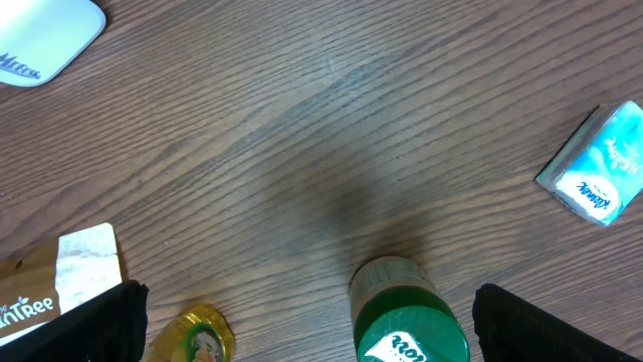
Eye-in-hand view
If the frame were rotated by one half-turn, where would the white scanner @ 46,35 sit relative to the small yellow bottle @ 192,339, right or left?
Right.
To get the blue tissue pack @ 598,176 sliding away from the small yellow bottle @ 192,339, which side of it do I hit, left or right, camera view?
Left.
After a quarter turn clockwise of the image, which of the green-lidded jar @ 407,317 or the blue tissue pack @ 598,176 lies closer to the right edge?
The blue tissue pack.
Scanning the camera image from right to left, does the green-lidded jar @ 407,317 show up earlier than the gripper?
Yes.
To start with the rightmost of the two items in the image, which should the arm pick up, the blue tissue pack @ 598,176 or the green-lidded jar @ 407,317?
The blue tissue pack.
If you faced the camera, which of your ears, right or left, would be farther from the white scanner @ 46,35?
Left.
